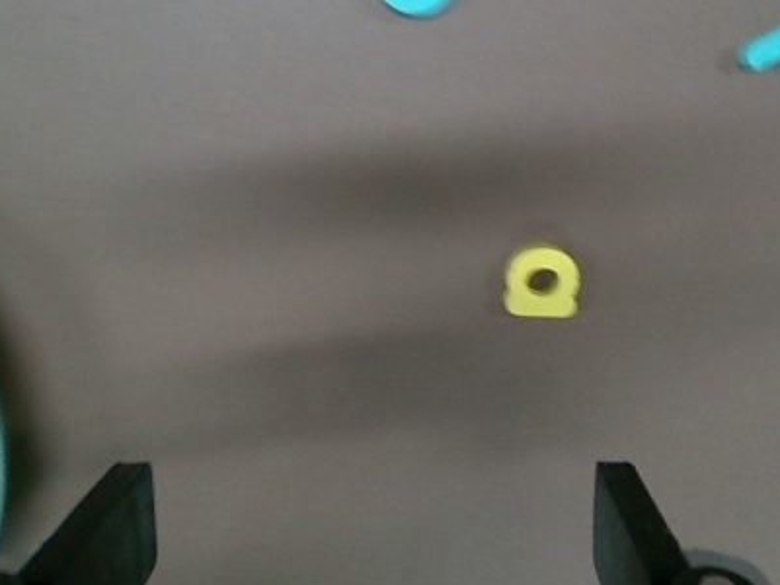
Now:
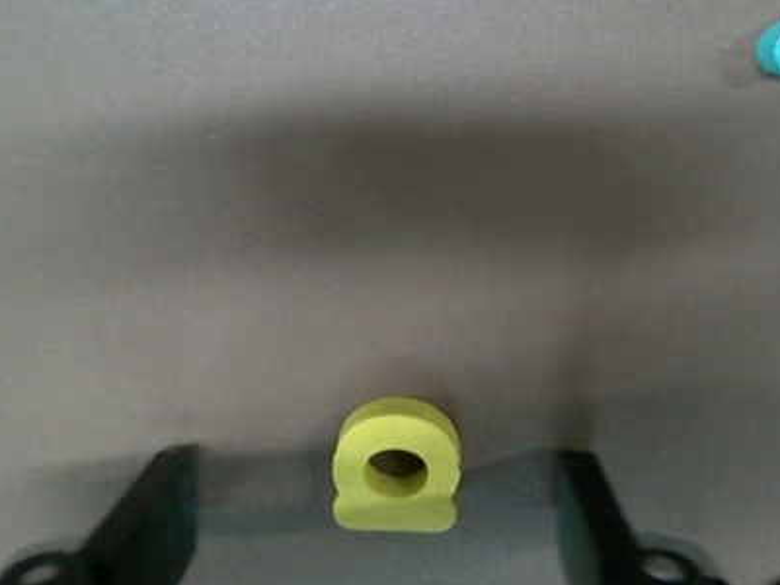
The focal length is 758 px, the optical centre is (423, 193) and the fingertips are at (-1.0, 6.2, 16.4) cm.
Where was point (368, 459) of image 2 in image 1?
[527, 274]
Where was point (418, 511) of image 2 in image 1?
[555, 305]
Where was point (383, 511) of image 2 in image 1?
[535, 304]
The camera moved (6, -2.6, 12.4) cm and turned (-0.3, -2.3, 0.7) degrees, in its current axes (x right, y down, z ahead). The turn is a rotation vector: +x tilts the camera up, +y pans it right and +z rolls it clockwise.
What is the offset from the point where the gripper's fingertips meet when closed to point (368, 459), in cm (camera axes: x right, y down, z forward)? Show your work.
In image 1: (527, 274)
Lens distortion: small
With the camera's turn undone = (527, 274) rotated by (0.3, 2.3, -0.7) degrees = (559, 269)
Parallax in x = 559 - 368 = 191 px
Pixels from centre = 559 - 423 = 136 px
Depth = (focal length · move right - pixels from centre · move ahead) / parallax = (758 · 6 - 136 · 12.4) / 191 = (4548 - 1686.4) / 191 = 2861.6 / 191 = 15.0 cm
Right of the camera = (x - centre x) · depth / focal length = (368 - 423) · 15.0 / 758 = -1.1 cm
Down from the camera = (y - centre y) · depth / focal length = (459 - 193) · 15.0 / 758 = 5.3 cm
From the fingertips = (right, down, depth) - fingertips = (-1.1, 5.3, 15.0) - (-1.0, 6.2, 16.4) = (-0.1, -0.9, -1.4) cm
Between the fingers? maybe
